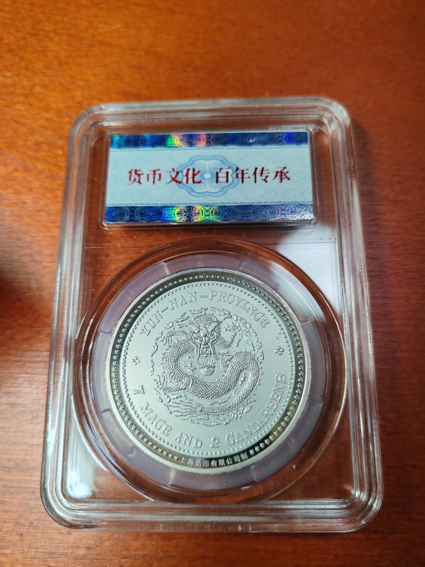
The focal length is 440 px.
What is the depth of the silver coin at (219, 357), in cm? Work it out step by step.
Edges: (206, 270), (206, 468)
Real size ≈ 3.9 cm
Apparent size = 468 − 270 = 198 px
Distance = focal length × real size ÷ apparent size = 440 × 3.9 ÷ 198 = 8.7 cm
